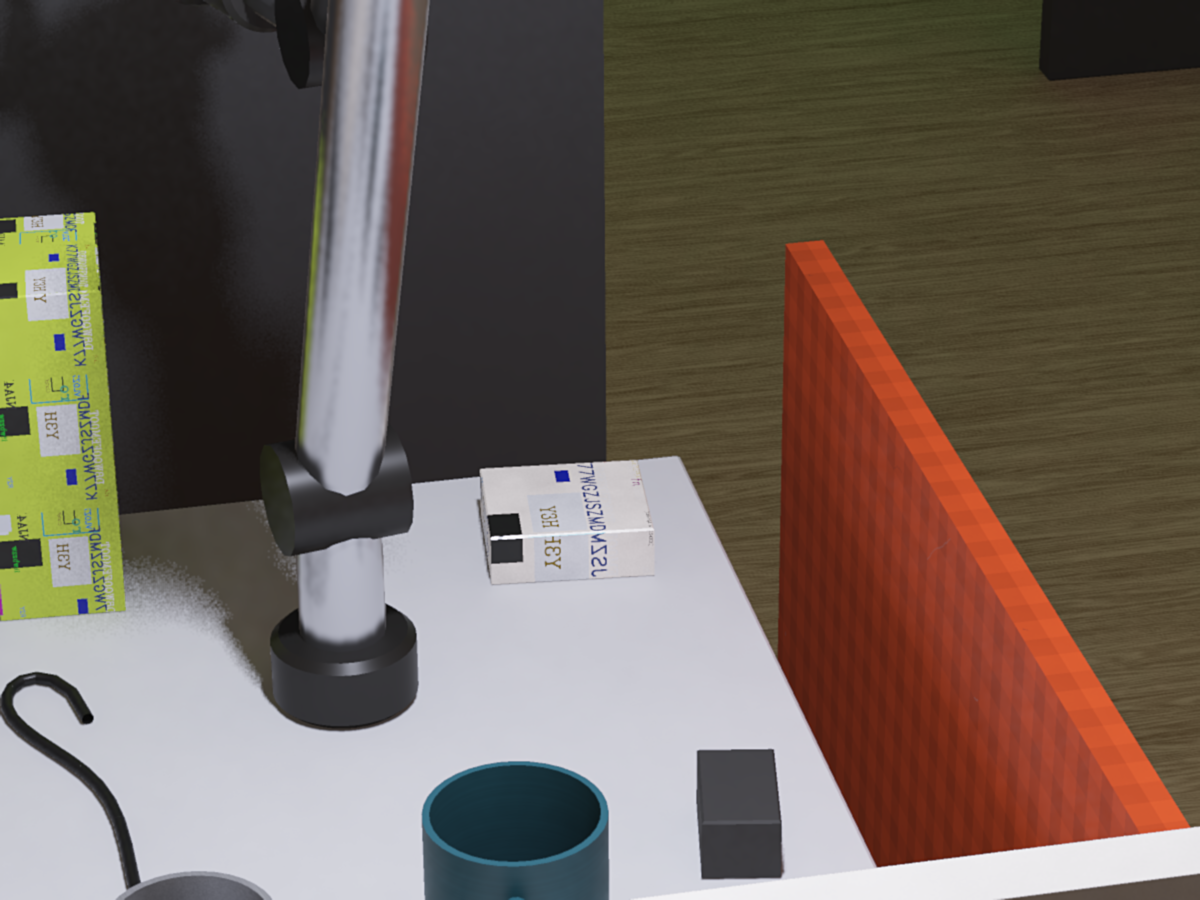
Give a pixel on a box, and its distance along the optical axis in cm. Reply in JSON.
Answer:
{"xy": [566, 522], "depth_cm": 175.1}

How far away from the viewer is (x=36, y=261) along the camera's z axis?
1678mm

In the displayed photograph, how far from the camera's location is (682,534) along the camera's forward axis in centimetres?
179.4

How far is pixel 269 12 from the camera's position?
1644mm

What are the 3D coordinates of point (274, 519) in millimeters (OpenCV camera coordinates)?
(-147, 31, 1614)

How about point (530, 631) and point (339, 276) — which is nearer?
point (339, 276)

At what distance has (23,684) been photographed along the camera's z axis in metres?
1.667

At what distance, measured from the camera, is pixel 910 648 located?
167.3 cm

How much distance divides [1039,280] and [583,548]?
210.7 centimetres

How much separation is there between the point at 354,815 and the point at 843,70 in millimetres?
2829

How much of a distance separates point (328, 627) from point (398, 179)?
254mm

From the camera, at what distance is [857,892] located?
0.924 meters

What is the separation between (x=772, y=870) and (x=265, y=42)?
2.146ft

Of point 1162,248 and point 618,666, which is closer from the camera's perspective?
point 618,666

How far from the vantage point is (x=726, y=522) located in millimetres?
3331

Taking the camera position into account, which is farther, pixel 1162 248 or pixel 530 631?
pixel 1162 248

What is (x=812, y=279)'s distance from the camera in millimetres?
1798

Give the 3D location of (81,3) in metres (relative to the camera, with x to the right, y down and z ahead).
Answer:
(-0.282, -0.243, 1.939)
